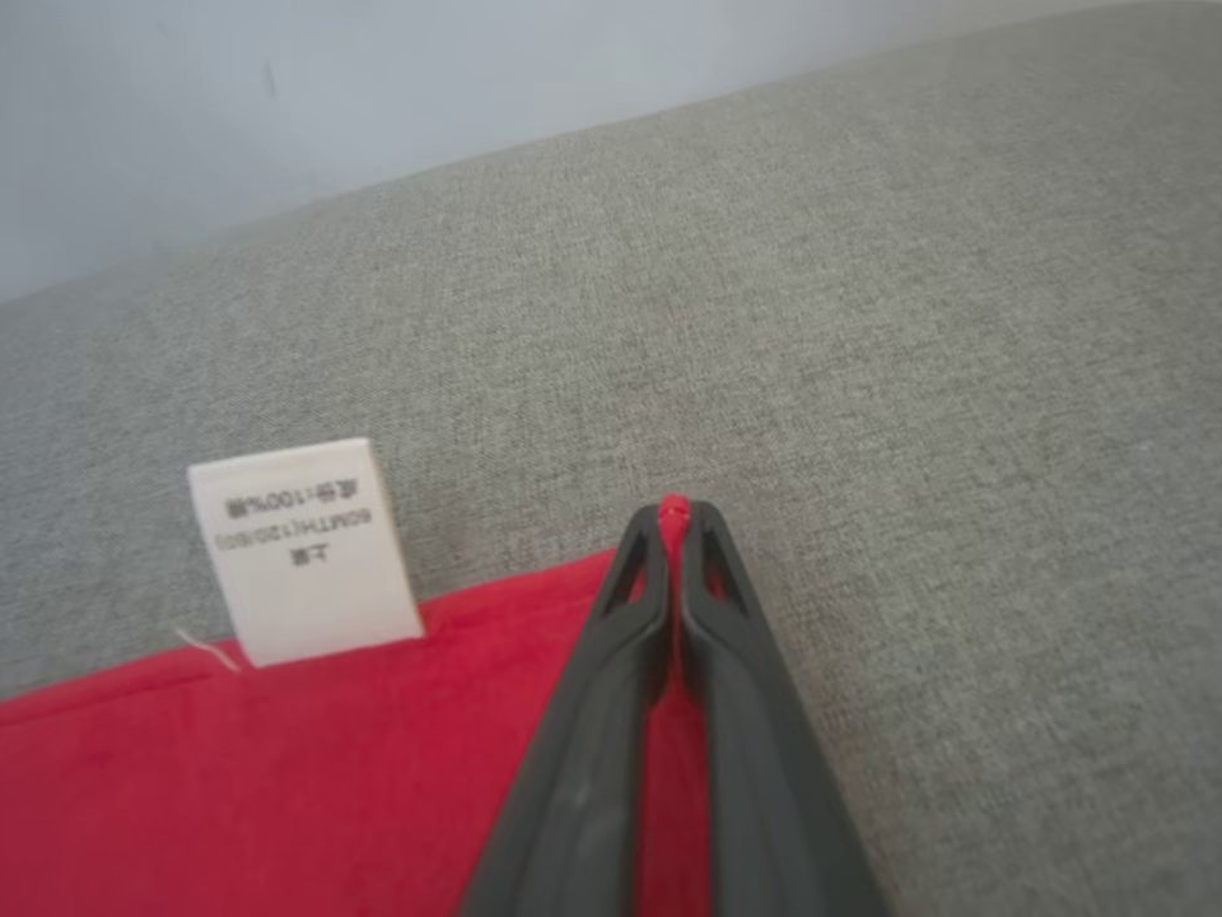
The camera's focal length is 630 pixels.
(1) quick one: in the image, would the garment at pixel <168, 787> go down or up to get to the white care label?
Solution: up
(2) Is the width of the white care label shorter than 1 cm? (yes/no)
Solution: no
